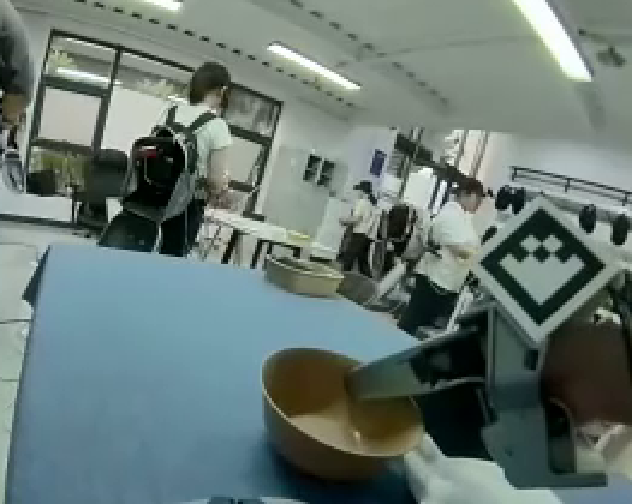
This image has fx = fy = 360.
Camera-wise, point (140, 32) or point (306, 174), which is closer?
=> In the depth comparison of point (140, 32) and point (306, 174), the closer one is point (140, 32).
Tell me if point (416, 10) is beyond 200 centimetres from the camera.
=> yes
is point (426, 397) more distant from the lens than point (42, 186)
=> no
